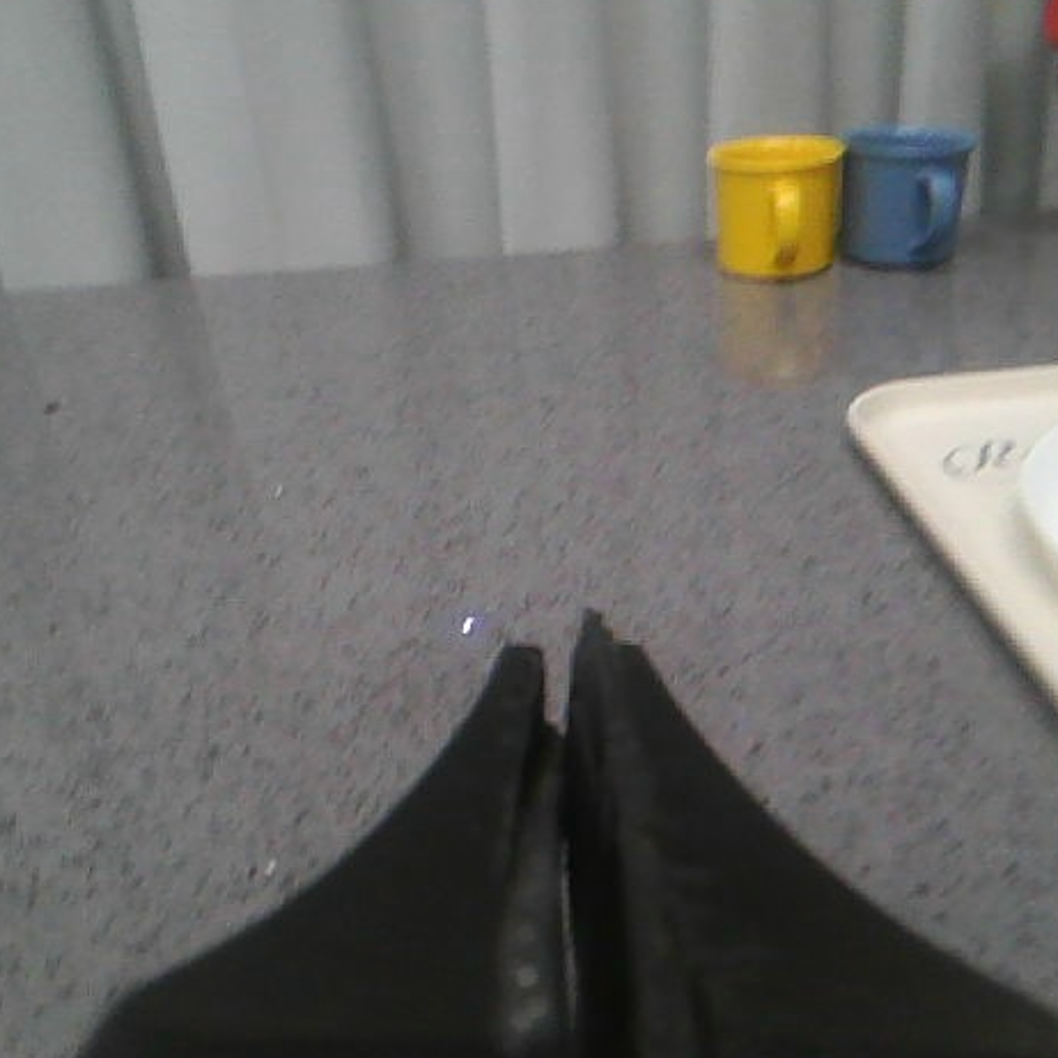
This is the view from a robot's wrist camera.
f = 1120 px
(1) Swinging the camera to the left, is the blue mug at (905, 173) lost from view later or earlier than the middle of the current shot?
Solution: earlier
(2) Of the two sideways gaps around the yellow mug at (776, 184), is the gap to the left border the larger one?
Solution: yes
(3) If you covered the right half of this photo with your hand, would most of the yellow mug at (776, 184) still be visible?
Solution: no
